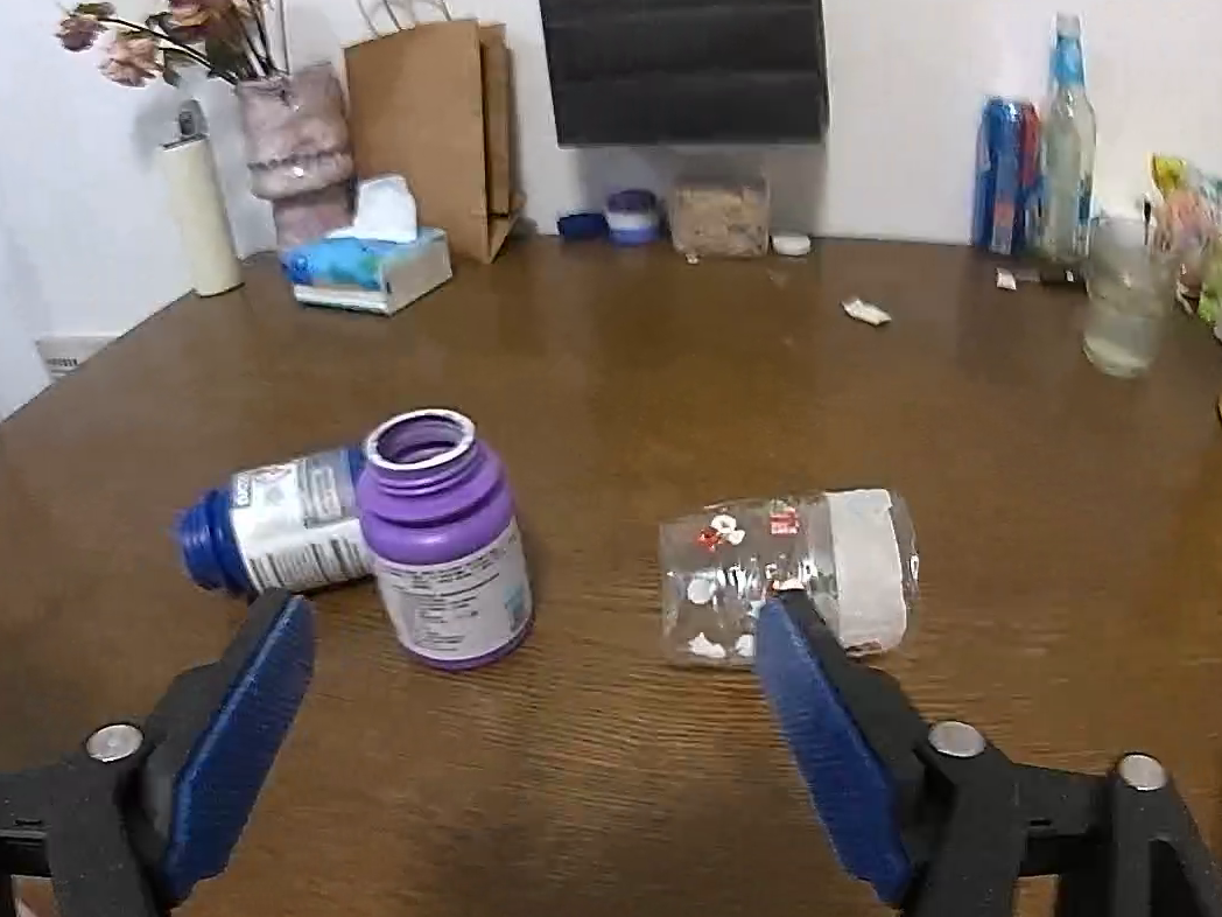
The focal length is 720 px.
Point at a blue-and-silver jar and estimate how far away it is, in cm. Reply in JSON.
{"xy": [285, 522], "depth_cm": 30.5}
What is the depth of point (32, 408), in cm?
58.3
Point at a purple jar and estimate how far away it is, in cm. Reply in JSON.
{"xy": [444, 541], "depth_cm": 25.5}
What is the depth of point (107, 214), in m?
1.034
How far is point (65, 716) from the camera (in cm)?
26.7
